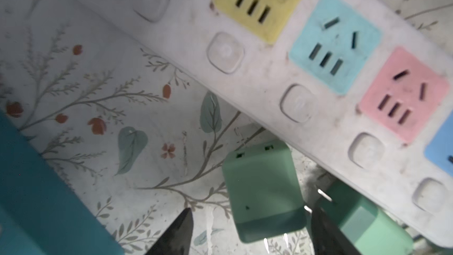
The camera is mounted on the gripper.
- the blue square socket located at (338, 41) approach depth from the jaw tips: 29 millimetres.
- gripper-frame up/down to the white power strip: 47 millimetres up.
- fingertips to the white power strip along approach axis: 17 millimetres.
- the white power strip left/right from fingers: 35 millimetres right.
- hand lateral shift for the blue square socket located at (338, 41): 43 millimetres right.
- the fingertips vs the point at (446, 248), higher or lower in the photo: Higher.
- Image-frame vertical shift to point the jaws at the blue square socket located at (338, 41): Up.
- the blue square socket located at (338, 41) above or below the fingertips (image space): Above.
